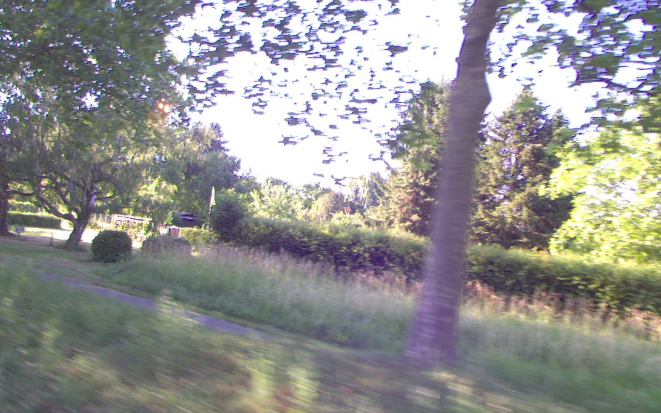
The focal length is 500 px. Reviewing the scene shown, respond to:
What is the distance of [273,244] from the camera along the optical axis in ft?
81.9

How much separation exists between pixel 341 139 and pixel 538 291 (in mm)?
11614

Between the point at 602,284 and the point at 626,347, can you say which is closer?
the point at 626,347

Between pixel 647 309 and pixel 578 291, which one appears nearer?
pixel 647 309

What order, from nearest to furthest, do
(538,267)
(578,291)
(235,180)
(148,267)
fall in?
(578,291), (538,267), (148,267), (235,180)

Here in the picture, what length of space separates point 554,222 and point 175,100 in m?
28.5

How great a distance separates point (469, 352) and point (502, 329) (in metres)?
1.76

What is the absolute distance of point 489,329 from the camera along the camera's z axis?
13207 mm

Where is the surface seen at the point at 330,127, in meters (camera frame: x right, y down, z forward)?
(0.00, -1.43, 9.61)

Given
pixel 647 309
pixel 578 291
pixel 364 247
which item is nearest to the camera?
pixel 647 309

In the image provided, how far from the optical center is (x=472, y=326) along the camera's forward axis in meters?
13.9

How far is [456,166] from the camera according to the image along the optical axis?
5592mm

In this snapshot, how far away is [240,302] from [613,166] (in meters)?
14.7

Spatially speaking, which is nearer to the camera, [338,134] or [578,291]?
[338,134]

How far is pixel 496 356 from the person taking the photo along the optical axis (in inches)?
455

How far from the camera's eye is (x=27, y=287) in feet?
20.7

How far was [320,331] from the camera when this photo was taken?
1316cm

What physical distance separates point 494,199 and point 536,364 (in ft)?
102

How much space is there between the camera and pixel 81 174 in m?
28.1

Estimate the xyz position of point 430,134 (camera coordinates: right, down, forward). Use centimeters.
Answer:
(185, -128, 938)

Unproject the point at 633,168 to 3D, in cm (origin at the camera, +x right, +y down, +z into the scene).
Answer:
(1065, -130, 1737)

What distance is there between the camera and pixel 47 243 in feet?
104

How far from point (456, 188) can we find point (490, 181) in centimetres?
3106
